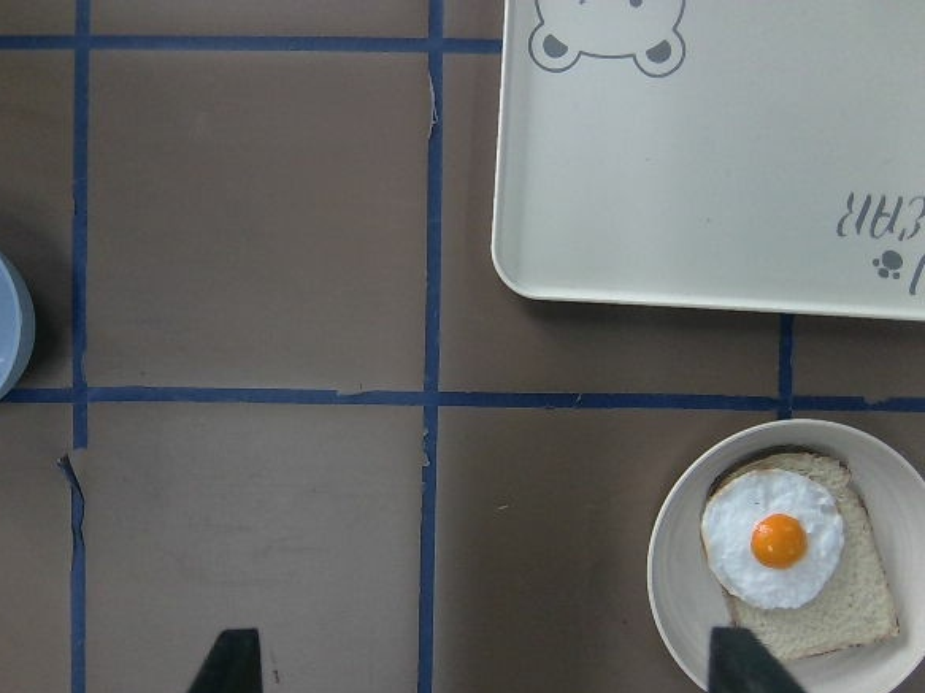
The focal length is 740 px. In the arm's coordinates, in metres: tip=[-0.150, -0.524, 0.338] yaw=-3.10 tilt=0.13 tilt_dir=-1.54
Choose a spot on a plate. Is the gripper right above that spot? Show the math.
Plate: pixel (852, 677)
Spot straight below the gripper: (444, 476)
Error right in the picture ~ 0.268 m
Error up in the picture ~ -0.138 m
Picture right, in the arm's axes = (cos(yaw), sin(yaw)) = (cos(-3.10), sin(-3.10)) = (-0.999, -0.042)
Picture up, in the arm's axes = (-sin(yaw), cos(yaw)) = (0.042, -0.999)
Move = error right * picture right + error up * picture up = 0.268 * (-0.999, -0.042) + (-0.138) * (0.042, -0.999) = (-0.274, 0.127) m
New position = tip + move = (-0.150, -0.524) + (-0.274, 0.127) = (-0.424, -0.397) m
Length of the move = sqrt((-0.274)**2 + 0.127**2) = 0.302 m
Lined up (within 0.02 m)? 0.302 >= 0.02, so no
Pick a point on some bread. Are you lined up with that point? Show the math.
Bread: pixel (852, 611)
Spot straight below the gripper: (444, 476)
Error right in the picture ~ 0.266 m
Error up in the picture ~ -0.092 m
Picture right, in the arm's axes = (cos(yaw), sin(yaw)) = (cos(-3.10), sin(-3.10)) = (-0.999, -0.042)
Picture up, in the arm's axes = (-sin(yaw), cos(yaw)) = (0.042, -0.999)
Move = error right * picture right + error up * picture up = 0.266 * (-0.999, -0.042) + (-0.092) * (0.042, -0.999) = (-0.270, 0.081) m
New position = tip + move = (-0.150, -0.524) + (-0.270, 0.081) = (-0.420, -0.443) m
Length of the move = sqrt((-0.270)**2 + 0.081**2) = 0.282 m
Lined up (within 0.02 m)? 0.282 >= 0.02, so no
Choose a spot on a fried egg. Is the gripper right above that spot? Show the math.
Fried egg: pixel (771, 524)
Spot straight below the gripper: (444, 476)
Error right in the picture ~ 0.209 m
Error up in the picture ~ -0.032 m
Picture right, in the arm's axes = (cos(yaw), sin(yaw)) = (cos(-3.10), sin(-3.10)) = (-0.999, -0.042)
Picture up, in the arm's axes = (-sin(yaw), cos(yaw)) = (0.042, -0.999)
Move = error right * picture right + error up * picture up = 0.209 * (-0.999, -0.042) + (-0.032) * (0.042, -0.999) = (-0.210, 0.023) m
New position = tip + move = (-0.150, -0.524) + (-0.210, 0.023) = (-0.360, -0.501) m
Length of the move = sqrt((-0.210)**2 + 0.023**2) = 0.211 m
Lined up (within 0.02 m)? 0.211 >= 0.02, so no
